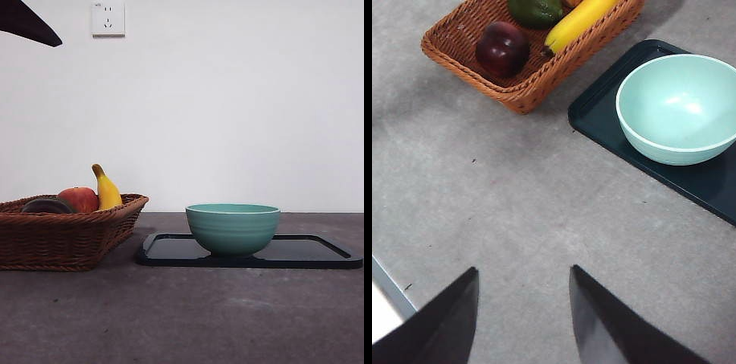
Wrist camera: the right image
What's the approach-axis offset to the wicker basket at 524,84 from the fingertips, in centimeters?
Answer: The wicker basket at 524,84: 29.2 cm.
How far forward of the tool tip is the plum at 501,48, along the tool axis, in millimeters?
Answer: Approximately 361 mm.
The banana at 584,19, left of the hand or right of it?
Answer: Right.
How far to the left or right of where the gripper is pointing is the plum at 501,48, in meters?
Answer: Best guess: 0.024 m left.
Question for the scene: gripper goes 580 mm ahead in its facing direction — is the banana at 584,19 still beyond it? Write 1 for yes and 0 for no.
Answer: 0
